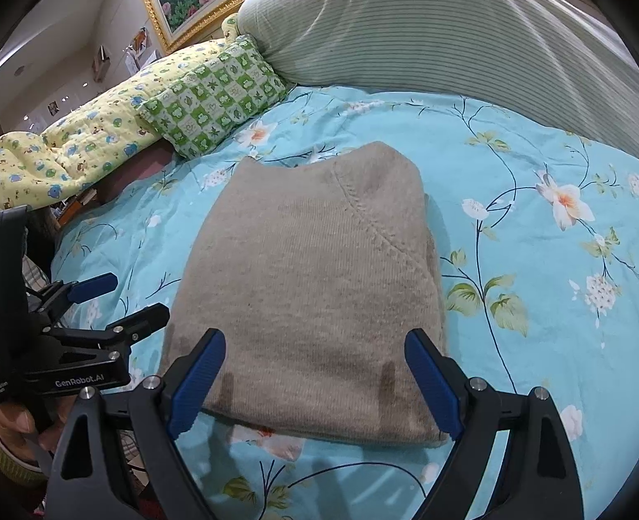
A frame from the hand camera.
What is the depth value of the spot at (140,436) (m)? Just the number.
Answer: 0.043
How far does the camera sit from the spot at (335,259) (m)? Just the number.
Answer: 0.170
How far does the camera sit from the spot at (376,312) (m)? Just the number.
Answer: 0.146
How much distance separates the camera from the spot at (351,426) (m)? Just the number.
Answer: 0.118
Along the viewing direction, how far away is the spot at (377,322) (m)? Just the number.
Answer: 0.144
